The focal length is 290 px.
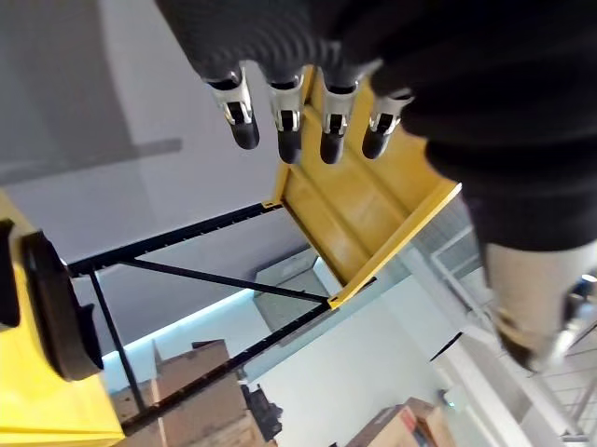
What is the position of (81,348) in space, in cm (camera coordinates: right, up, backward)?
(-30.2, -15.0, -39.0)

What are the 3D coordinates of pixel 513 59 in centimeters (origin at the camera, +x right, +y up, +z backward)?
(5.0, 4.2, -6.7)

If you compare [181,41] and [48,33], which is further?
[48,33]

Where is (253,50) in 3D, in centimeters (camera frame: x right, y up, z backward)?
(-1.2, 4.4, -6.7)

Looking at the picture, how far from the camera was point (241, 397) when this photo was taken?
1.099 metres

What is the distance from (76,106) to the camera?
0.644m

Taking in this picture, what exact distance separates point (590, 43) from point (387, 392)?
2.280m

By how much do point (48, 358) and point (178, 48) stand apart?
683mm

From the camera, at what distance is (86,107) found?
65.8 cm

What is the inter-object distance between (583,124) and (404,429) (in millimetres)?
1933

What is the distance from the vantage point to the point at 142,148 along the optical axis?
2.698 ft

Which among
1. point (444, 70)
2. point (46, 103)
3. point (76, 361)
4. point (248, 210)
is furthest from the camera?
point (248, 210)

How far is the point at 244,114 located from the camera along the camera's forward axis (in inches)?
5.44

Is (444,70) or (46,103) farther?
(46,103)

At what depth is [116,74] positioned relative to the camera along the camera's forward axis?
25.29 inches

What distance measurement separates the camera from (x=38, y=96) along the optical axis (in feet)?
1.927

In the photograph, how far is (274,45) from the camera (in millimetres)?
66

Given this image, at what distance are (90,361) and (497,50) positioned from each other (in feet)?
1.726

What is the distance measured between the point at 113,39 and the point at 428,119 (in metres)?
0.765

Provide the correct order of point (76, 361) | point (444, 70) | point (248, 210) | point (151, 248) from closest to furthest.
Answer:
1. point (444, 70)
2. point (76, 361)
3. point (151, 248)
4. point (248, 210)

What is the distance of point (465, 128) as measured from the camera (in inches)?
3.07

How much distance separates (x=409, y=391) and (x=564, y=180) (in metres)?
2.338

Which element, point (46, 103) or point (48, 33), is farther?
point (46, 103)
